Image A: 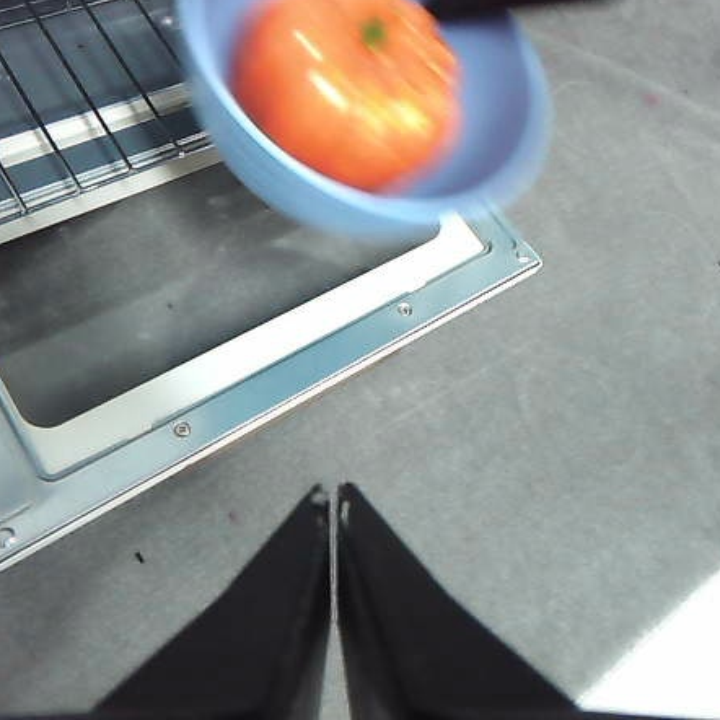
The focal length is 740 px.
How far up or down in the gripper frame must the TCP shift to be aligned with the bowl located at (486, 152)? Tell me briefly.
3.6cm up.

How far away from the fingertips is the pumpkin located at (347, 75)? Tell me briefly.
Around 17.6cm, I'd say.

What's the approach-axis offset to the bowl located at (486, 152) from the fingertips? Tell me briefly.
Looks like 18.3cm.

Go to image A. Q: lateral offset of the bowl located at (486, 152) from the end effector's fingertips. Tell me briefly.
Roughly 5.7cm right.

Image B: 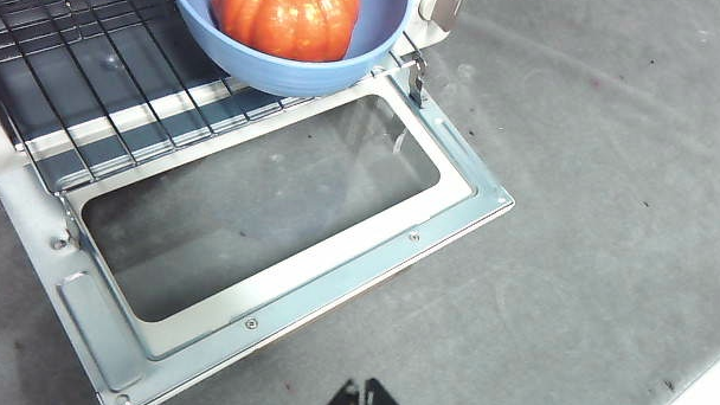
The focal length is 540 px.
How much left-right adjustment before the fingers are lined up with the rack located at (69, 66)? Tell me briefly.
About 19.1cm left.

